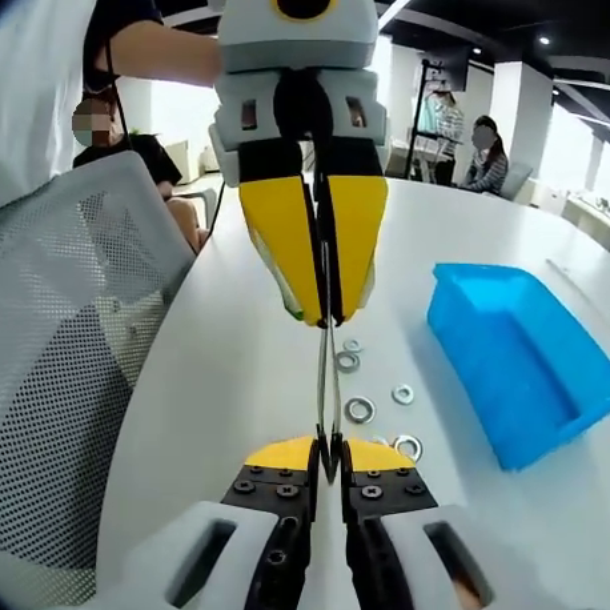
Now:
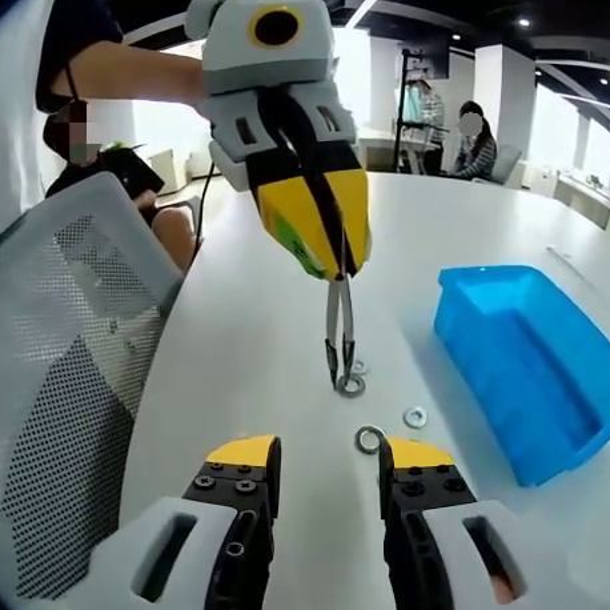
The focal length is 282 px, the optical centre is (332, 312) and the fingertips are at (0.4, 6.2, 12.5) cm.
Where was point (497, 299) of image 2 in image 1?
[491, 299]
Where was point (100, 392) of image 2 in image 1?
[103, 356]
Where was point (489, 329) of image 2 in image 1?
[480, 324]
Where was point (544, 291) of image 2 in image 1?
[536, 293]
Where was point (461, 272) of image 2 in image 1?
[455, 267]
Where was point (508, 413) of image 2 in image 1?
[492, 400]
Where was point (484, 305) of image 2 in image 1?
[477, 301]
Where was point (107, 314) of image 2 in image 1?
[116, 290]
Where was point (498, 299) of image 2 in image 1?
[492, 299]
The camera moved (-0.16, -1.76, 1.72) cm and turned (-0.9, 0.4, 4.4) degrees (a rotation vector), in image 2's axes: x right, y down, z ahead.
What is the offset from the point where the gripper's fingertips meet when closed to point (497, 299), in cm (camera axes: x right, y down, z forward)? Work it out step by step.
In image 1: (491, 299)
Lens distortion: too large to triangulate
Depth ~ 22.5 cm
Right of the camera ~ 15.0 cm
Down from the camera ~ -1.3 cm
From the fingertips = (right, down, depth) - fingertips = (15.0, -1.3, 22.5) - (0.4, 6.2, 12.5) = (14.6, -7.5, 10.0) cm
Between the fingers? no
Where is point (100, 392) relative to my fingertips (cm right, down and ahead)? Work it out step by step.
In image 1: (103, 356)
Lens distortion: too large to triangulate
Depth ~ 15.5 cm
Right of the camera ~ -17.8 cm
Down from the camera ~ 6.1 cm
From the fingertips = (right, down, depth) - fingertips = (-17.8, 6.1, 15.5) - (0.4, 6.2, 12.5) = (-18.2, -0.1, 3.0) cm
Between the fingers? no
